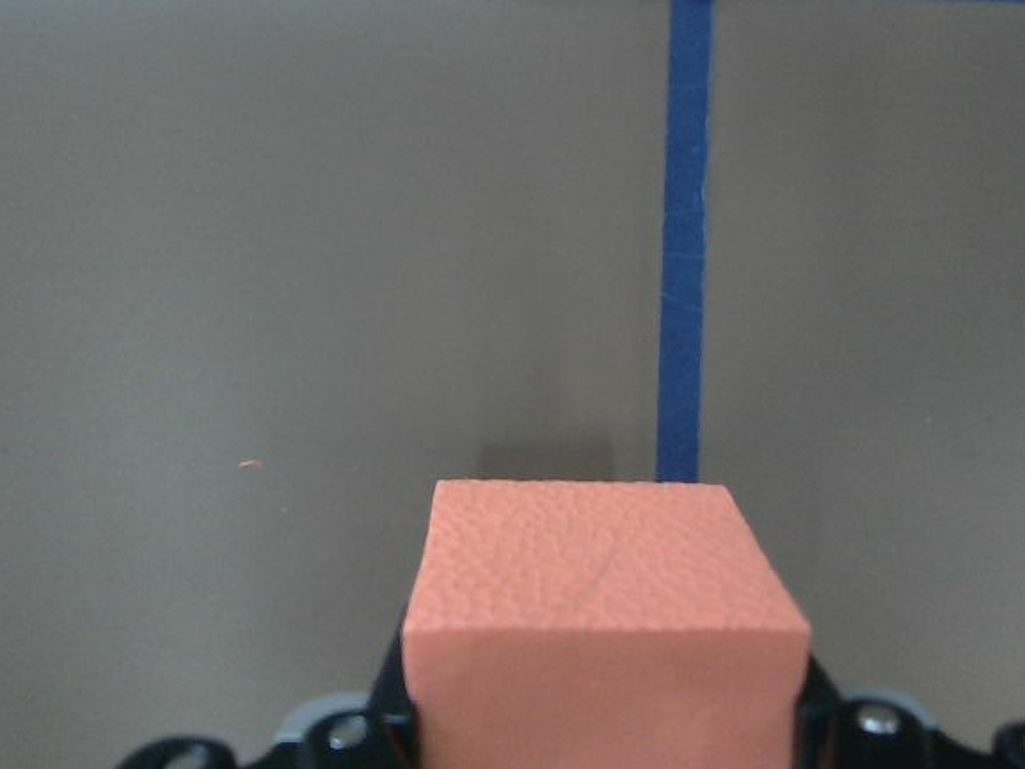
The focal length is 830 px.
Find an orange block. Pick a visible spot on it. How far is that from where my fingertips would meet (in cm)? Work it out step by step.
Where the fingertips would meet: pixel (587, 642), depth ≈ 16.0 cm
Orange block: pixel (599, 626), depth ≈ 11.9 cm
Forward = object depth − fingertip depth = 11.9 − 16.0 = -4.1 cm
Right of the fingertips ≈ -0.1 cm
Down from the fingertips ≈ -1.7 cm
Distance = √(forward² + right² + down²) = √((-4.1)² + (-0.1)² + (-1.7)²) = 4.4 cm
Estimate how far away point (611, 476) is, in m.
0.188
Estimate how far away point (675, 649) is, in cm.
11.9
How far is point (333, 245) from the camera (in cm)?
18.5
